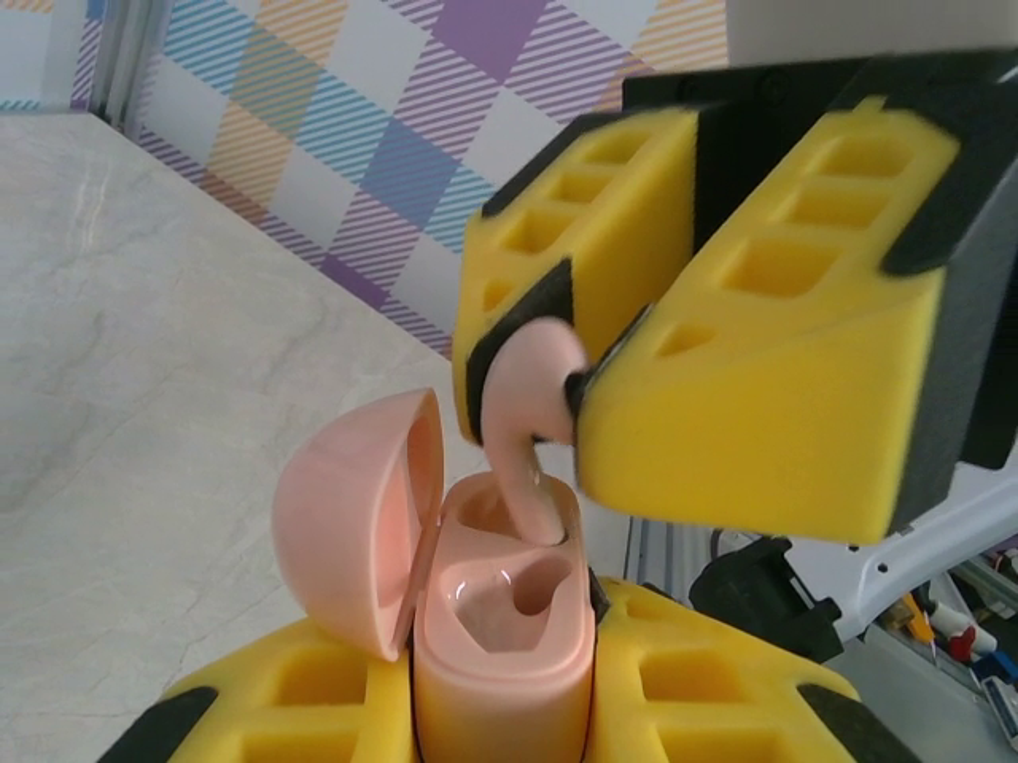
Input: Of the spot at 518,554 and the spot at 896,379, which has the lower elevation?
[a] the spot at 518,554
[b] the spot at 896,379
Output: a
